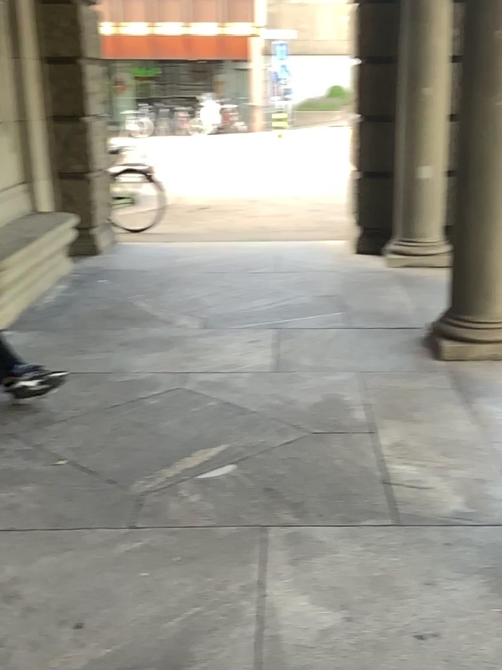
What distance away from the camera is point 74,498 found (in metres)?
3.76

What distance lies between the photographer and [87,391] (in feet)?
16.3

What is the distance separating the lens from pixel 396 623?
2825 millimetres

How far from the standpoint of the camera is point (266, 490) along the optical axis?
3.78m

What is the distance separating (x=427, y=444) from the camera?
422 cm

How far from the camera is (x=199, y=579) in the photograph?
10.2 ft

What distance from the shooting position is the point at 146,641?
2.77 m

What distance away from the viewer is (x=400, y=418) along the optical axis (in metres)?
4.55

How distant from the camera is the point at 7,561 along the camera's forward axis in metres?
3.28
